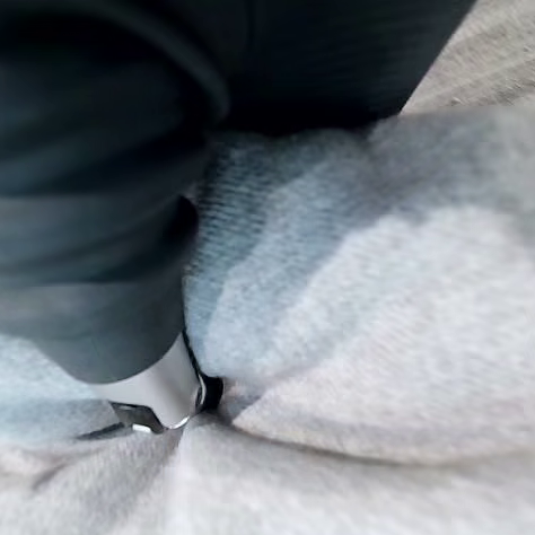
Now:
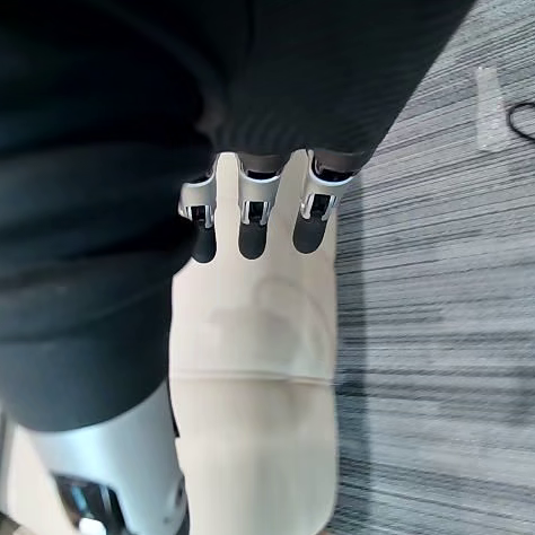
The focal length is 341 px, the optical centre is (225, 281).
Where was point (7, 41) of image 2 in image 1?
on the gripper
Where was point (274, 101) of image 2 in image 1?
on the gripper
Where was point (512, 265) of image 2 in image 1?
out of view
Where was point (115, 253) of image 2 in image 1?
on the gripper
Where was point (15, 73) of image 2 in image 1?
on the gripper
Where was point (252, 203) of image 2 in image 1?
moved
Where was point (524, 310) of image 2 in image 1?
out of view
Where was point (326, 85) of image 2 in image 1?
on the gripper
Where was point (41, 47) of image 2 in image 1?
on the gripper
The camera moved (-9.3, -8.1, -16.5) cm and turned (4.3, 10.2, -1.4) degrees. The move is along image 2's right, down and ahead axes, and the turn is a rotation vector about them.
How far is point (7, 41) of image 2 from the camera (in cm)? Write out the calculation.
Same point in image 1: it moves with the camera, so can't triangulate
Depth: about 3.7 cm
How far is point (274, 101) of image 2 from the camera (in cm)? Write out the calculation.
Same point in image 1: it moves with the camera, so can't triangulate
Depth: about 6.5 cm
